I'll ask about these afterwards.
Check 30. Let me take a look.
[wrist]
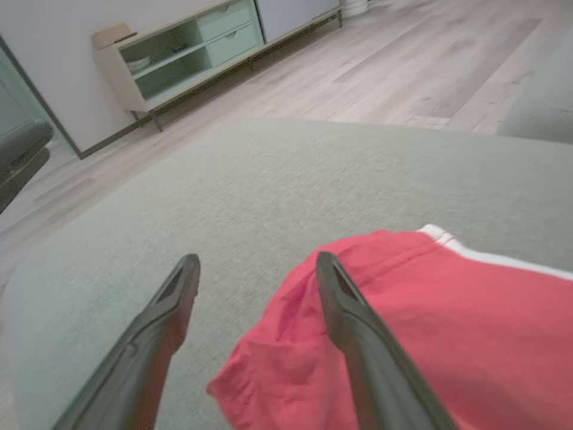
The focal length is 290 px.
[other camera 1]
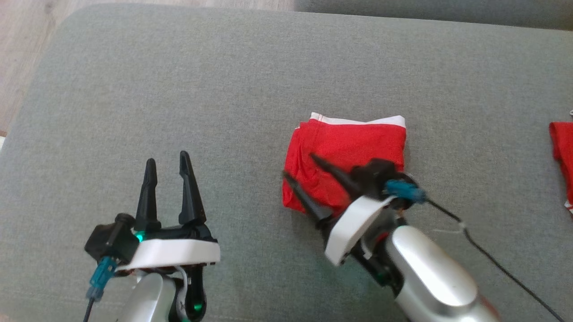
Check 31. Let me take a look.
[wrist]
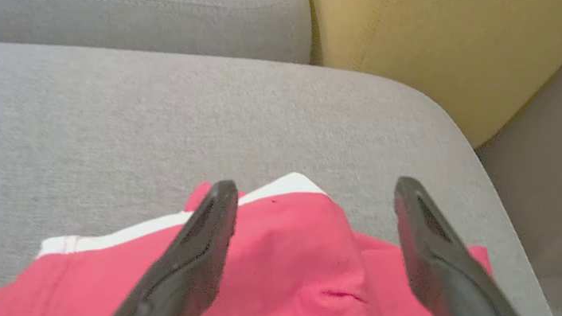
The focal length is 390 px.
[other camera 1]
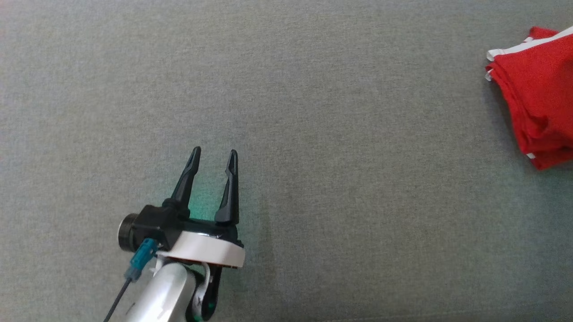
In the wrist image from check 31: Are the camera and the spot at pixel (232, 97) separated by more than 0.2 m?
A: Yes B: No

A: Yes

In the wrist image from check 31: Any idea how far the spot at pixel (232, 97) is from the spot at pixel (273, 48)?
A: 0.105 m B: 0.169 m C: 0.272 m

B: 0.169 m

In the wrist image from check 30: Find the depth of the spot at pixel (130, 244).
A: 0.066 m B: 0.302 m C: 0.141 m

B: 0.302 m

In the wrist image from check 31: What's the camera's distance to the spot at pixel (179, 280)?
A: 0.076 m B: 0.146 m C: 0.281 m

A: 0.076 m

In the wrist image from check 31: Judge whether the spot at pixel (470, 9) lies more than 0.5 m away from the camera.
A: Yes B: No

B: No

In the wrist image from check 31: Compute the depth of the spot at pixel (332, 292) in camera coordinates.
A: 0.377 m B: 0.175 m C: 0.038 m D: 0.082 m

B: 0.175 m

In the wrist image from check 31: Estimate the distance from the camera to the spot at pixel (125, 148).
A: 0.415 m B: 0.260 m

B: 0.260 m

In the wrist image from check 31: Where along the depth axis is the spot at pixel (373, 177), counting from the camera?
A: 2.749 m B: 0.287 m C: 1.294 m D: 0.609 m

B: 0.287 m

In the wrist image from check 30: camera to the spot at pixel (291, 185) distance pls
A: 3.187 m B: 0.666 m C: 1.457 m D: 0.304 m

D: 0.304 m

